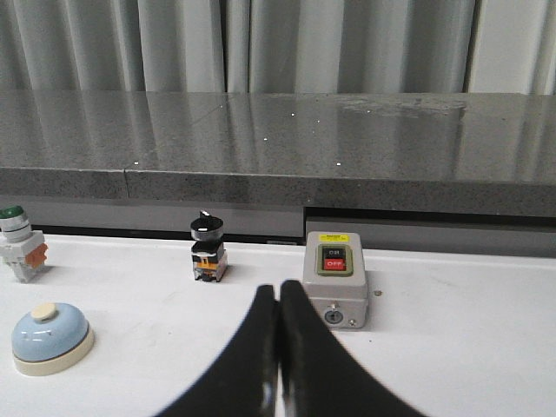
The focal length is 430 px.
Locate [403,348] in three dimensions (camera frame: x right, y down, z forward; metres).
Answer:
(0.111, 0.130, 0.373)

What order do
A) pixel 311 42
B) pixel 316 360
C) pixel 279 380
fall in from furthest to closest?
pixel 311 42 > pixel 279 380 > pixel 316 360

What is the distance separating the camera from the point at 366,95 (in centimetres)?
101.8

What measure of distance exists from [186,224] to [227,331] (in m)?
0.20

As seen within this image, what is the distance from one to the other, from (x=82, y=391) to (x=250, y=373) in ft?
1.07

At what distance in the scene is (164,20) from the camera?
3.563 feet

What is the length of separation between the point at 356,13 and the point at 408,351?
0.90 m

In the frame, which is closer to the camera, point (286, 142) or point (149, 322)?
point (149, 322)

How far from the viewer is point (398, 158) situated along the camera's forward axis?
1.850ft

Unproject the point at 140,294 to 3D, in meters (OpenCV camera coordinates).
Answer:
(-0.143, 0.101, 0.455)

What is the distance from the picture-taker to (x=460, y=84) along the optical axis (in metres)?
1.06

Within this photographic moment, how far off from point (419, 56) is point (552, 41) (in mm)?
282

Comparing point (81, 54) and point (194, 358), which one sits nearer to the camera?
point (194, 358)

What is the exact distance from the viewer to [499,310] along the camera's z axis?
1.372ft

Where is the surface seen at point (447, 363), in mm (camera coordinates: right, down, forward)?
(143, 137, 357)

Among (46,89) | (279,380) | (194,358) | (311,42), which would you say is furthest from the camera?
(46,89)

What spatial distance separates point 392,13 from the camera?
1027mm

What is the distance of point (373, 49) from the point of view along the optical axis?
3.570ft

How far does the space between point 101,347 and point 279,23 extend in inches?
35.67

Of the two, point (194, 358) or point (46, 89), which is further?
point (46, 89)

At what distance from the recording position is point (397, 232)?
1.717 ft

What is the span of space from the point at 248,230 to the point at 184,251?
0.279 ft

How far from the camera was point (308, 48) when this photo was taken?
1094 mm
